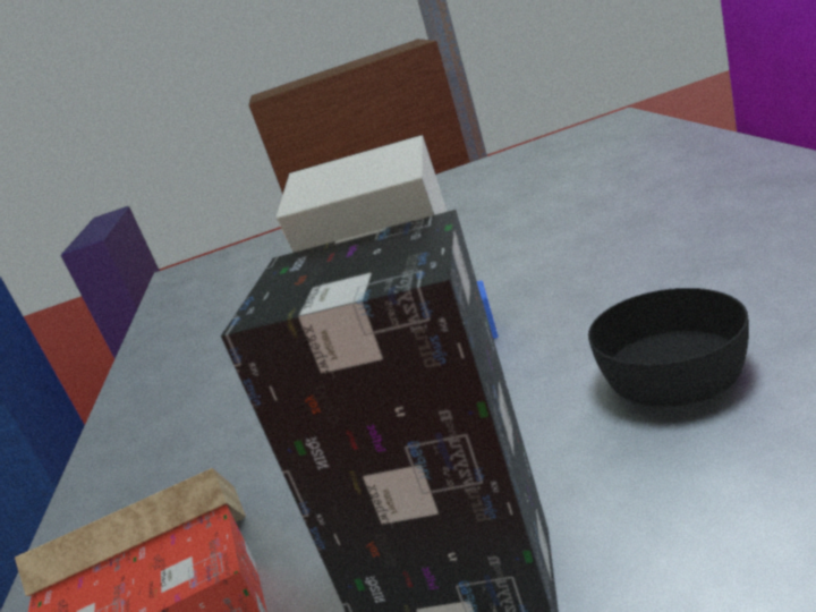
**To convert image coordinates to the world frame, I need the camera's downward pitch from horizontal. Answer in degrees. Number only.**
23

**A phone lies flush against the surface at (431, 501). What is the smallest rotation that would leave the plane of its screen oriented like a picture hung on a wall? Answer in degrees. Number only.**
0

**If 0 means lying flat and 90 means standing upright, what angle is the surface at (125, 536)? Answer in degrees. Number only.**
48

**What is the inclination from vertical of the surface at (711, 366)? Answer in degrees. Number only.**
6

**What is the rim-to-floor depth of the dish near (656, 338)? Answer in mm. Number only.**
33

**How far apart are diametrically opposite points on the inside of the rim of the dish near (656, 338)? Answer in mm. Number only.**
104

